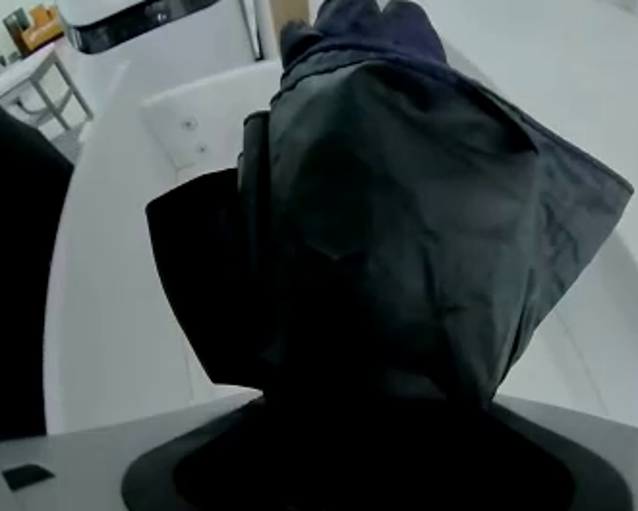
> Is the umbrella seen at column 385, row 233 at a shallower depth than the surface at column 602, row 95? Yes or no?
Yes
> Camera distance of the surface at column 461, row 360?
The surface at column 461, row 360 sits about 0.070 metres away.
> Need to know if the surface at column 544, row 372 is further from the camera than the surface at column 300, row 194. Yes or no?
Yes
